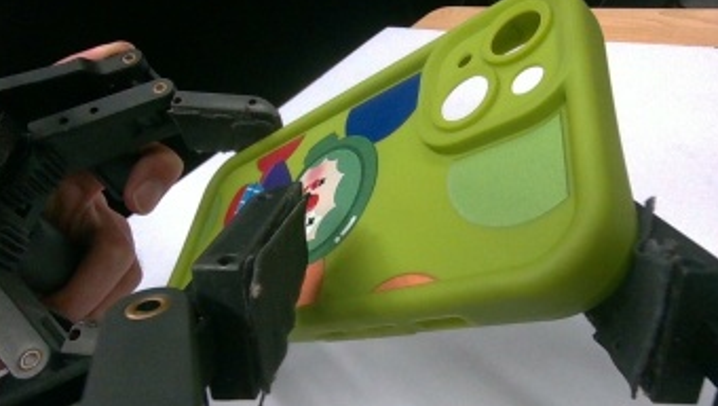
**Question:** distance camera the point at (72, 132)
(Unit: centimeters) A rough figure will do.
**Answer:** approx. 16 cm

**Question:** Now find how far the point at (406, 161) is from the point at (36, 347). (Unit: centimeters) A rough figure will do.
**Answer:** approx. 9 cm

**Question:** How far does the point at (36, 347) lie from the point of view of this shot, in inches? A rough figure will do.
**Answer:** approx. 4 in

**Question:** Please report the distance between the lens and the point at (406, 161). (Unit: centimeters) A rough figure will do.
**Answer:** approx. 9 cm

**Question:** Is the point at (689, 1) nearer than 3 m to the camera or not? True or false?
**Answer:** true

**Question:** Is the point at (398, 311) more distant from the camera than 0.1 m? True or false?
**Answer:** false

